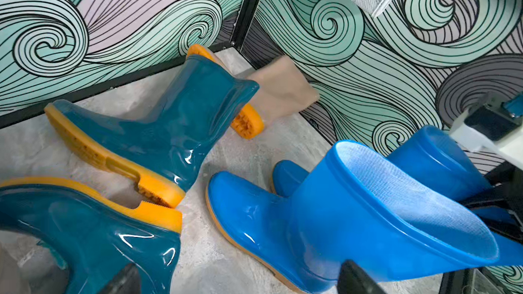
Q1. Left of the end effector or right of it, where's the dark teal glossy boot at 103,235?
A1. Pretty sure it's left.

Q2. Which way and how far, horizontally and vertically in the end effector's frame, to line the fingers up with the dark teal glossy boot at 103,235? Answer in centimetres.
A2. Shift 16.6 centimetres to the left and 16.2 centimetres down.

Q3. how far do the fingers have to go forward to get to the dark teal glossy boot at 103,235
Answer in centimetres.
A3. About 15.5 centimetres along the axis.

